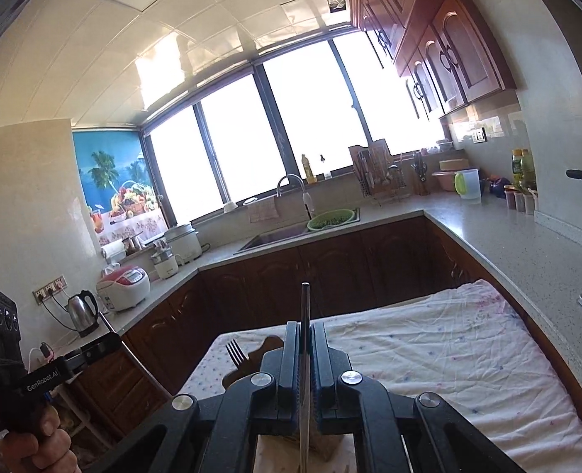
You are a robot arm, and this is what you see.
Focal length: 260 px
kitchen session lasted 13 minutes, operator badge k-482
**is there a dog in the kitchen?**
no, there isn't

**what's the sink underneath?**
the sink is under the windows.

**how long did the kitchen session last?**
it lasted 13 minutes.

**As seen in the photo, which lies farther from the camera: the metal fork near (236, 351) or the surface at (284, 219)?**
the surface at (284, 219)

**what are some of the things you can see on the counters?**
kettle, rice cooker, bottles, jars, green basket

